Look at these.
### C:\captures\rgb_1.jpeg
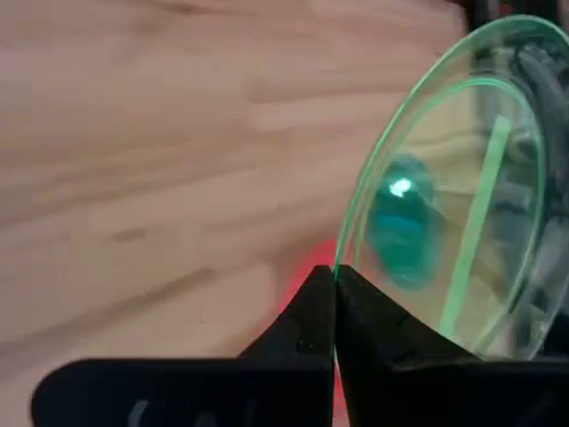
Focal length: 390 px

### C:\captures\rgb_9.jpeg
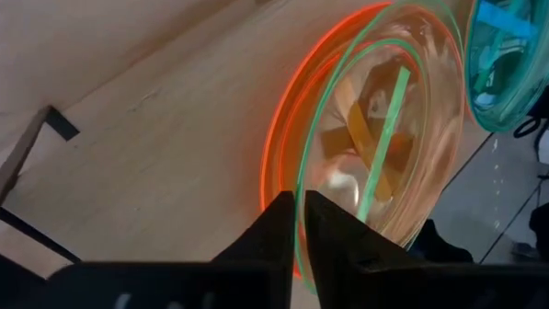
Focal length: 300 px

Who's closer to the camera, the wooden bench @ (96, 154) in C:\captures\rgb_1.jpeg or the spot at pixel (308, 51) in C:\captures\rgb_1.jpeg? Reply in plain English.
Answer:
The closer one is the wooden bench @ (96, 154) in C:\captures\rgb_1.jpeg.
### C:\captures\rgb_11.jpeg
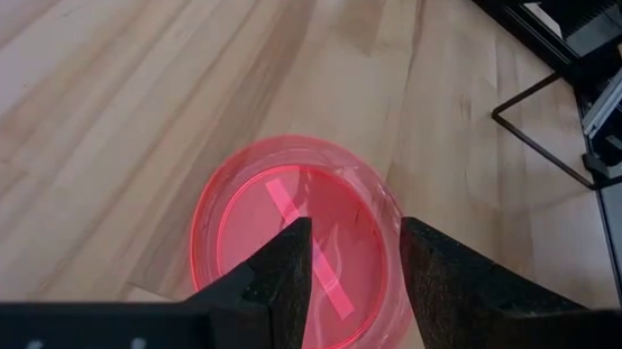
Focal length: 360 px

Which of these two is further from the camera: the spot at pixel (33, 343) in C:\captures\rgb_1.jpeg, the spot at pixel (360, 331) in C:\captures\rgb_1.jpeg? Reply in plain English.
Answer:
The spot at pixel (33, 343) in C:\captures\rgb_1.jpeg sits farther back.
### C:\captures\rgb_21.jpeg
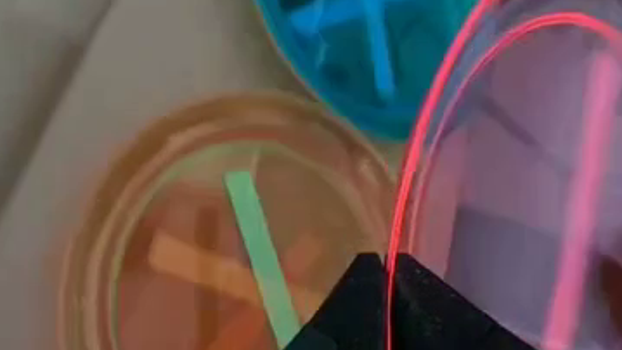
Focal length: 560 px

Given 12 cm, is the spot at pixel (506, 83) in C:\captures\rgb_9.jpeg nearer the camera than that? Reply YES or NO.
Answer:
NO.
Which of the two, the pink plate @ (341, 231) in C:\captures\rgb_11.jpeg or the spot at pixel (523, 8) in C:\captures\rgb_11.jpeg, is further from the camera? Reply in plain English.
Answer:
That's the spot at pixel (523, 8) in C:\captures\rgb_11.jpeg.
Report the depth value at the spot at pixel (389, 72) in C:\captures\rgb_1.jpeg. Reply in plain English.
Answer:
42.9 cm from the camera.
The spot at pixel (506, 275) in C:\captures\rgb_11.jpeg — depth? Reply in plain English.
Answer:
6.8 cm or so.
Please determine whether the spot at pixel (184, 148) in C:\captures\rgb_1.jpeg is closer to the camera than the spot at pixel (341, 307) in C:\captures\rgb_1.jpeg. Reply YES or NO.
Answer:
NO.
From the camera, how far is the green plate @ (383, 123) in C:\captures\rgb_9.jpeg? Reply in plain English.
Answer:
About 16.7 cm from the camera.
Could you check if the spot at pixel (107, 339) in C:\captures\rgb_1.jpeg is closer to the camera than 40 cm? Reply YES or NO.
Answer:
YES.
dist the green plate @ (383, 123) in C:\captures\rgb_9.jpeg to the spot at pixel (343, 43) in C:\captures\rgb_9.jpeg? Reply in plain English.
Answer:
The distance is about 5.7 cm.
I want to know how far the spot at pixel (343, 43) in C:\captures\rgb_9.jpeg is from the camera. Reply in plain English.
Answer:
Looks like 13.1 cm.
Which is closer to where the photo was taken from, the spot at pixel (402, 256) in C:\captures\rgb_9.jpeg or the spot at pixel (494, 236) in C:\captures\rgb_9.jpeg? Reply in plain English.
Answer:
The spot at pixel (402, 256) in C:\captures\rgb_9.jpeg.
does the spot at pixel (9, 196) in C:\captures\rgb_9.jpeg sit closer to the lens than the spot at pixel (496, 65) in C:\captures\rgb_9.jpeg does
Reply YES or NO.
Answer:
YES.
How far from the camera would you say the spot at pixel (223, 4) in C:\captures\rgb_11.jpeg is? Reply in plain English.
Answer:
Looks like 28.6 cm.
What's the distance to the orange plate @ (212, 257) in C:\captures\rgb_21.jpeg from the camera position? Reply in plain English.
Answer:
It's about 21.1 cm away.
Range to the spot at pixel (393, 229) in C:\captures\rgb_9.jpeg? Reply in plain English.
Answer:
Roughly 18.7 cm.
